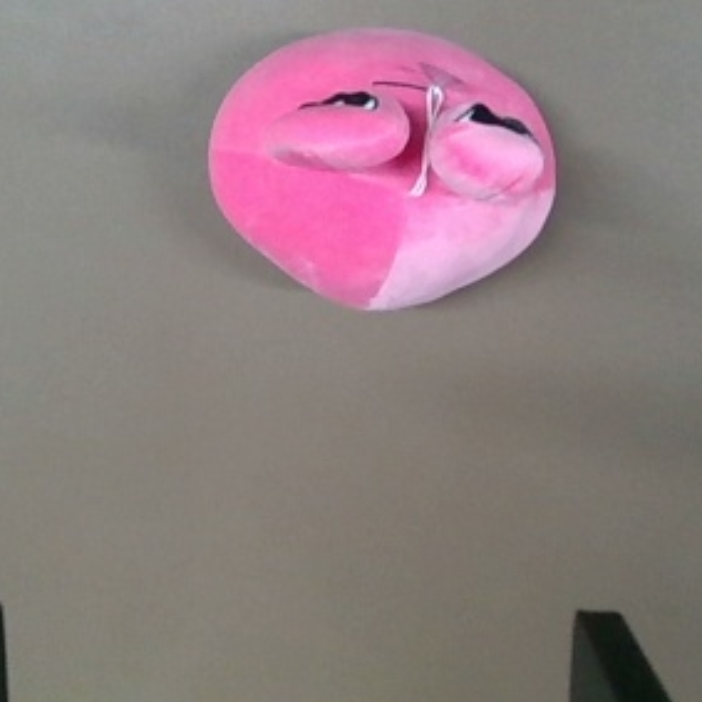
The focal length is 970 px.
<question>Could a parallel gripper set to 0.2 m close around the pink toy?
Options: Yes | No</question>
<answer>Yes</answer>
